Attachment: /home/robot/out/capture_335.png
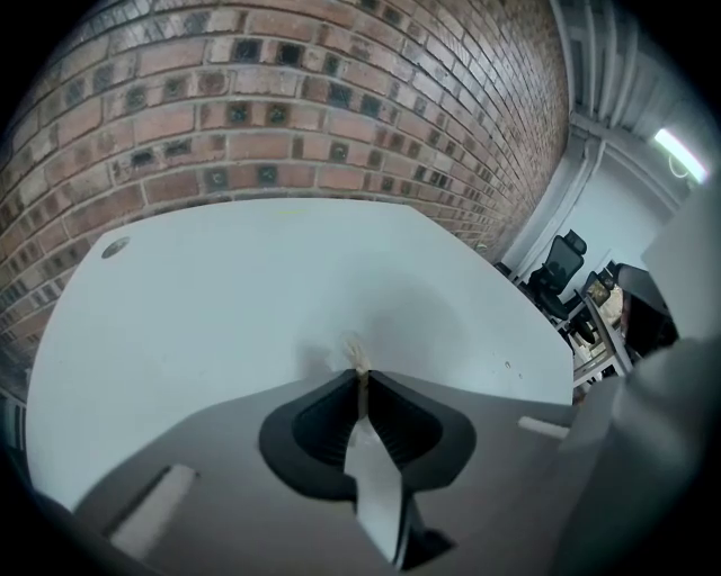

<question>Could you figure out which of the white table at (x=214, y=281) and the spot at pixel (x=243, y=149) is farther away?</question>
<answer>spot at pixel (x=243, y=149)</answer>
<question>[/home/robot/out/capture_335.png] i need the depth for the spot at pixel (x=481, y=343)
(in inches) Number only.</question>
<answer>6.5</answer>
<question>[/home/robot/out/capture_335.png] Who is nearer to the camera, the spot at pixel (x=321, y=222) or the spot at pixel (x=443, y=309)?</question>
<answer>spot at pixel (x=443, y=309)</answer>
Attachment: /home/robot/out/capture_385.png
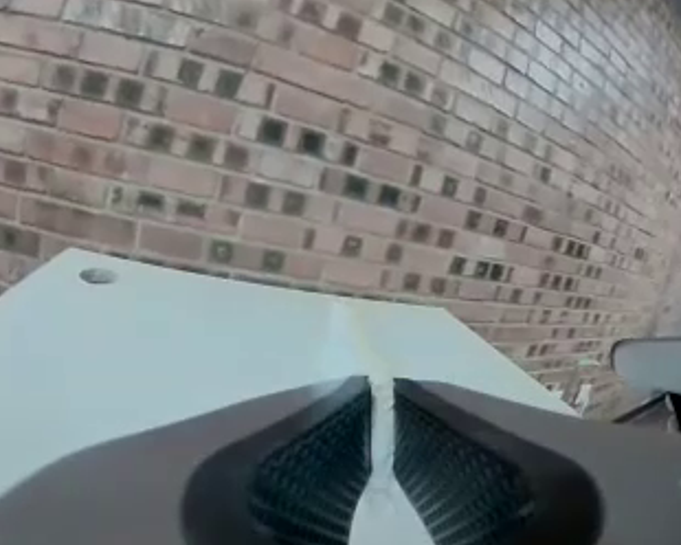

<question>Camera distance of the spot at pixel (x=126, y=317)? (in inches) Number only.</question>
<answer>16.1</answer>
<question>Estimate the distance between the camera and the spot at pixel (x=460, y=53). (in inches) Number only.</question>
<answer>23.7</answer>
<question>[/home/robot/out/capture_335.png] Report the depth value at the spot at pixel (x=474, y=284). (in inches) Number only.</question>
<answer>10.1</answer>
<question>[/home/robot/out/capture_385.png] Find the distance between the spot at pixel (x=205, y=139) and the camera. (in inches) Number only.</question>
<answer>21.2</answer>
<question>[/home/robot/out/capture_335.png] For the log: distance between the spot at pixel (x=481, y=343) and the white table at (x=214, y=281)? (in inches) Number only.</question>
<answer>11.7</answer>
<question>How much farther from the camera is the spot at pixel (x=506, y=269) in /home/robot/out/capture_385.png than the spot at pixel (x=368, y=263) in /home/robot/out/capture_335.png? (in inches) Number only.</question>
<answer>24.7</answer>
